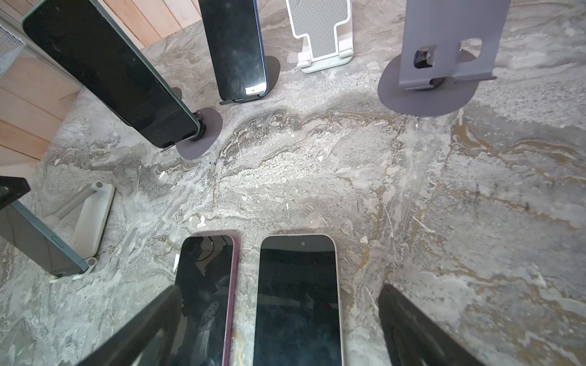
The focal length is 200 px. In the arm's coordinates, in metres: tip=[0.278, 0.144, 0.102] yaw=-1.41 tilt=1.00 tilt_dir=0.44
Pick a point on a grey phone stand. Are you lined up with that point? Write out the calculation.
Grey phone stand: pixel (430, 79)
Spot straight below the gripper: (318, 293)
Gap right in the image ≈ 0.112 m
Gap up in the image ≈ 0.140 m
Image right, in the arm's axes = (cos(yaw), sin(yaw)) = (cos(-1.41), sin(-1.41)) = (0.160, -0.987)
Image up, in the arm's axes = (-sin(yaw), cos(yaw)) = (0.987, 0.160)
Move = gap right × image right + gap up × image up = 0.112 × (0.160, -0.987) + 0.140 × (0.987, 0.160) = (0.156, -0.088) m
New position = tip + move = (0.278, 0.144) + (0.156, -0.088) = (0.434, 0.056) m
Length of the move = √(0.156² + (-0.088)²) = 0.179 m
Lined up (within 0.02 m)? 0.179 ≥ 0.02, so no
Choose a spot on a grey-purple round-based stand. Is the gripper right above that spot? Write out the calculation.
Grey-purple round-based stand: pixel (436, 102)
Spot straight below the gripper: (318, 293)
Gap right in the image ≈ 0.125 m
Gap up in the image ≈ 0.148 m
Image right, in the arm's axes = (cos(yaw), sin(yaw)) = (cos(-1.41), sin(-1.41)) = (0.160, -0.987)
Image up, in the arm's axes = (-sin(yaw), cos(yaw)) = (0.987, 0.160)
Move = gap right × image right + gap up × image up = 0.125 × (0.160, -0.987) + 0.148 × (0.987, 0.160) = (0.166, -0.100) m
New position = tip + move = (0.278, 0.144) + (0.166, -0.100) = (0.444, 0.044) m
Length of the move = √(0.166² + (-0.100)²) = 0.194 m
Lined up (within 0.02 m)? 0.194 ≥ 0.02, so no
